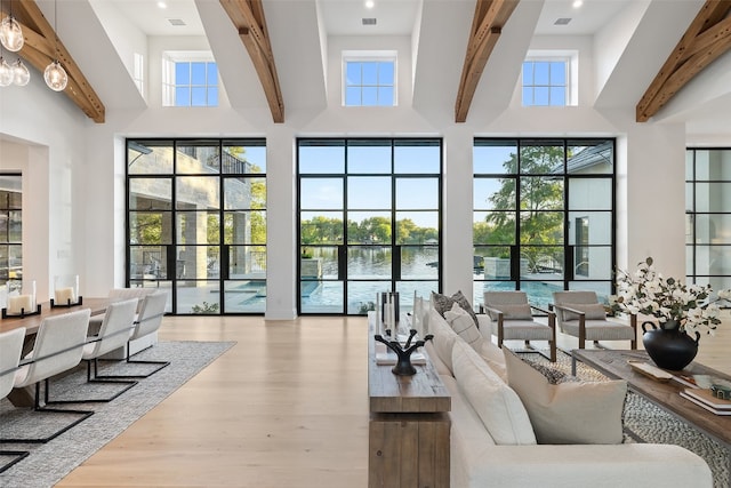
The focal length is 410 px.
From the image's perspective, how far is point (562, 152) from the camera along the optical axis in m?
7.62

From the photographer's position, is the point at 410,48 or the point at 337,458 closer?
the point at 337,458

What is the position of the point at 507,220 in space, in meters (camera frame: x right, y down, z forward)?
(2.65, -0.45, 7.65)

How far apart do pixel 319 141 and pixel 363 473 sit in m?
6.19

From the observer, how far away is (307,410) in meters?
3.47

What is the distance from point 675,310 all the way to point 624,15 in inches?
209

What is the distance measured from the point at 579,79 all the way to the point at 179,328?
26.5ft

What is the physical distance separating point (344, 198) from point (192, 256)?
3.06 metres

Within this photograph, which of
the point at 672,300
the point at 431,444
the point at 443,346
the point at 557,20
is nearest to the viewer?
the point at 431,444

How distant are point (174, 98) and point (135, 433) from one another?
6.51m

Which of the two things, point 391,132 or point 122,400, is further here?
point 391,132

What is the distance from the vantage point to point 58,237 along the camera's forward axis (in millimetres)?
6805

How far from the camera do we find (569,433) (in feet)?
5.70

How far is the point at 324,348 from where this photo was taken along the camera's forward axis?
17.9ft

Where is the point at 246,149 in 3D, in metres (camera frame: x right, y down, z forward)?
(-2.24, -1.78, 7.73)

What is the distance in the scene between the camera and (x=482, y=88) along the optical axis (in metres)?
6.88

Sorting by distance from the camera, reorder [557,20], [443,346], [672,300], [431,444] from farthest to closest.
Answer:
1. [557,20]
2. [672,300]
3. [443,346]
4. [431,444]

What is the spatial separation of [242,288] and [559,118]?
650 cm

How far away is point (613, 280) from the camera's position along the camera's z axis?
745 cm

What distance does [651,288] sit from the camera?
10.8 feet

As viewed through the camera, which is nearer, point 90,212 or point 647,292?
point 647,292

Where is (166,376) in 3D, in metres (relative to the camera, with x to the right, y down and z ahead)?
(-2.10, 1.39, 4.32)

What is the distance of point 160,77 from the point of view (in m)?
7.50
